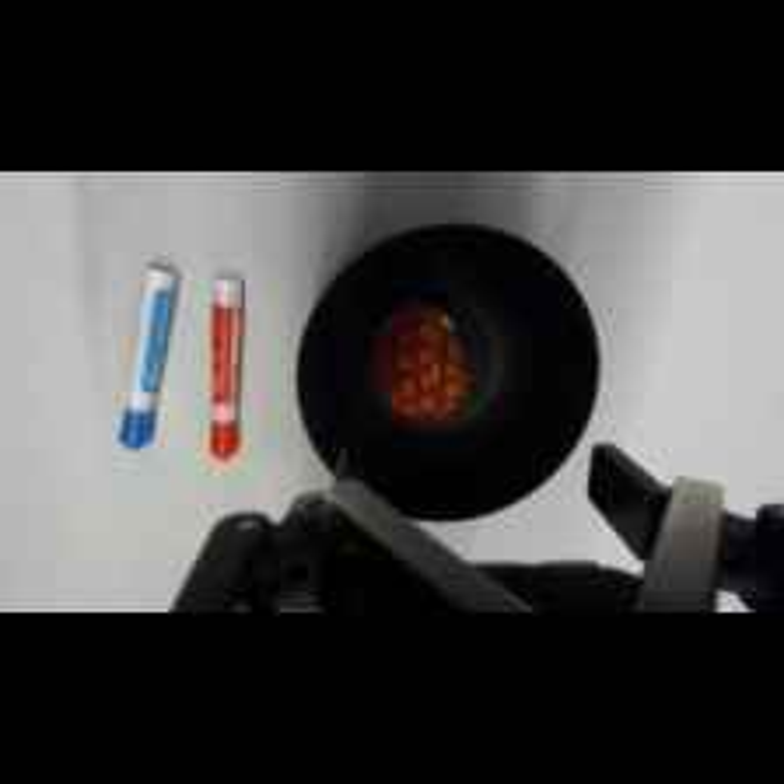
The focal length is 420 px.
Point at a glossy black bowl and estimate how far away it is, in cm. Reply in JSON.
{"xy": [526, 334], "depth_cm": 27.6}
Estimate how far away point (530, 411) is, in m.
0.283
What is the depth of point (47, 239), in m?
0.258
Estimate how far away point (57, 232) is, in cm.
25.7
